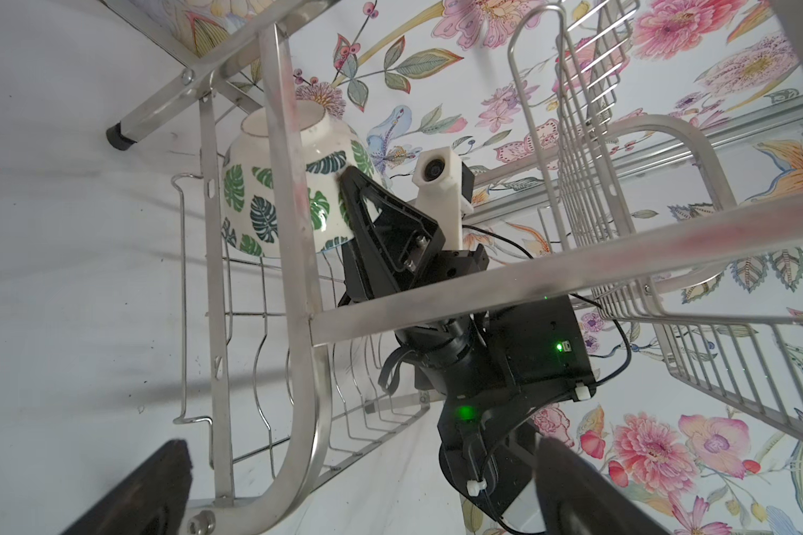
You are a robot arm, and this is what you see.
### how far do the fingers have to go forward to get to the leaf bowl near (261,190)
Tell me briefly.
13.6 cm or so.

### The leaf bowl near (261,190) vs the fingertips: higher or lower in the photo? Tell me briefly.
The leaf bowl near (261,190) is higher in the photo.

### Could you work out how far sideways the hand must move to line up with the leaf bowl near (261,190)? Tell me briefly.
Roughly 5.5 cm left.

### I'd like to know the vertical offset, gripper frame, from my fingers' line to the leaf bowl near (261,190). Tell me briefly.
Target offset 2.9 cm up.

